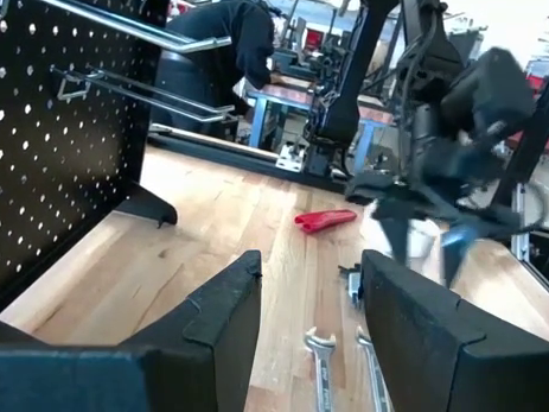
[request] What's the move from fingertips to the wrench at <321, 346>, per gripper axis?
1) right by 2.5cm, down by 18.1cm, forward by 18.0cm 2) left by 2.5cm, up by 18.1cm, forward by 18.0cm 3) left by 2.5cm, down by 18.1cm, forward by 18.0cm 4) right by 2.5cm, up by 18.1cm, forward by 18.0cm
[reply] 1) right by 2.5cm, down by 18.1cm, forward by 18.0cm
